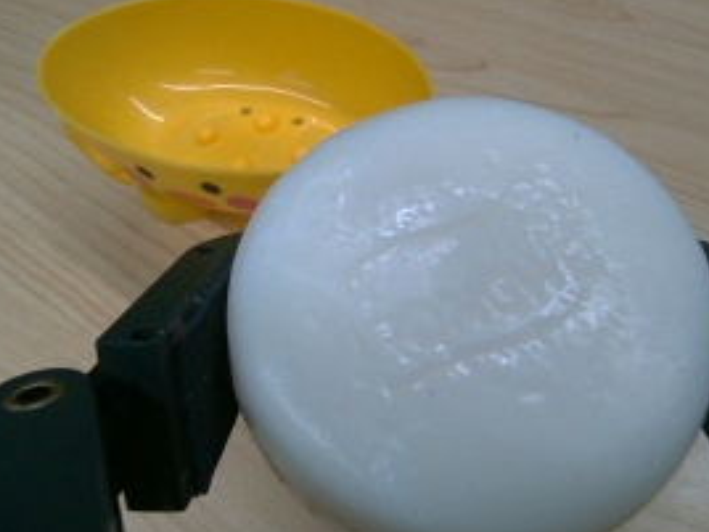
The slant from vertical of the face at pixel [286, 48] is 27°.
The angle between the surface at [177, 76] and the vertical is 43°.
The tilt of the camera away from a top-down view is 31°.
